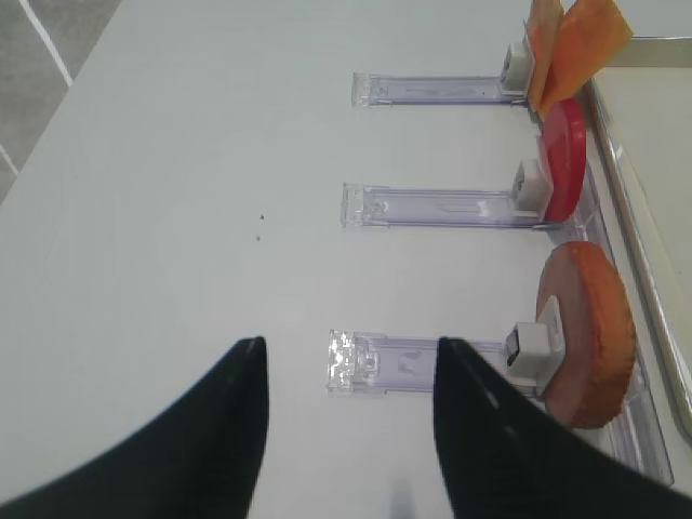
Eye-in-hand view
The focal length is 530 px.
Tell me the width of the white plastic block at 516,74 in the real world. 0.025 meters
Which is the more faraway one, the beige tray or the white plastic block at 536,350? the beige tray
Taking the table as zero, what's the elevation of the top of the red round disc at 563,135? 0.080 meters
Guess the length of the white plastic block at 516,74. 0.040 meters
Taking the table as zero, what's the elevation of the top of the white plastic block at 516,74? 0.044 meters
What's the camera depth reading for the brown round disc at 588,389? 0.243 meters
